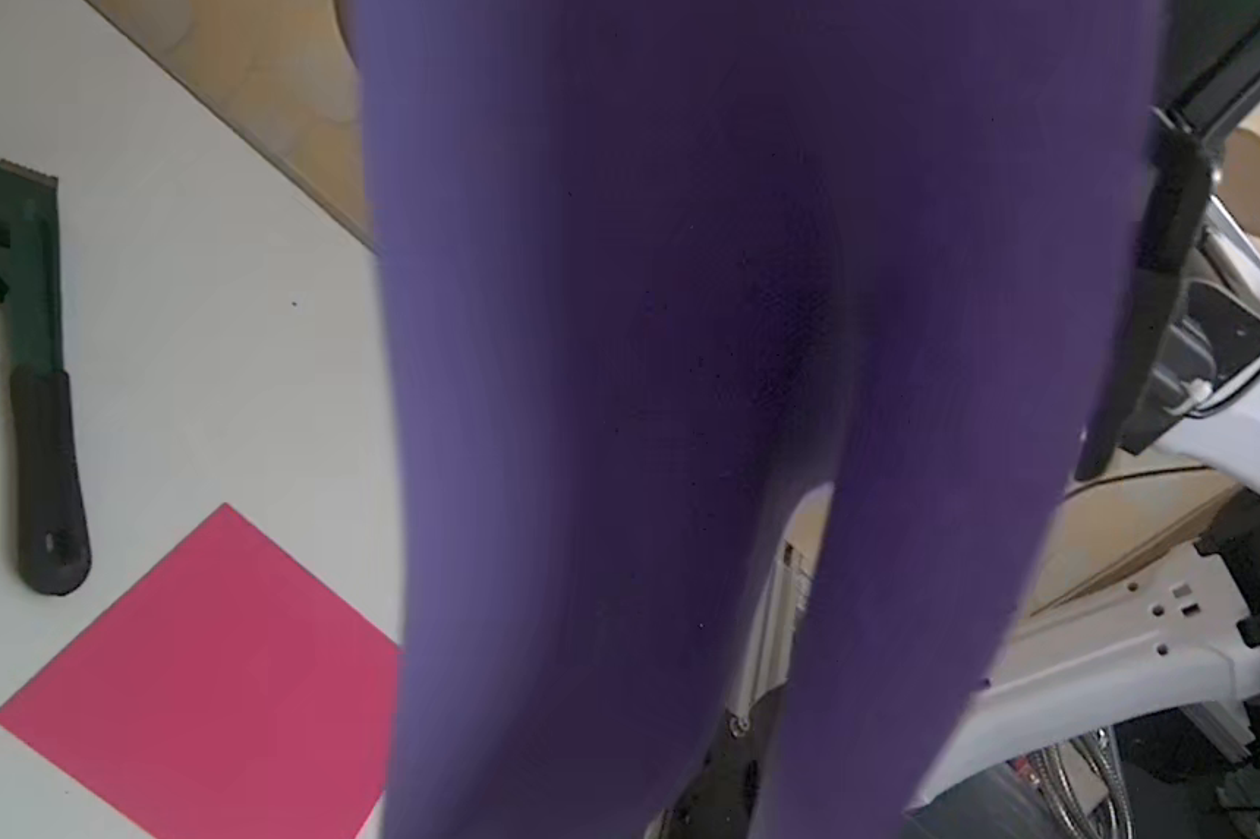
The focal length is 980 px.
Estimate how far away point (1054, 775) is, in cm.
95.6
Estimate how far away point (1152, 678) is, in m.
0.474
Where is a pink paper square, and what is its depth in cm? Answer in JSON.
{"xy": [214, 707], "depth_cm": 44.1}
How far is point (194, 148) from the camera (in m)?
0.620
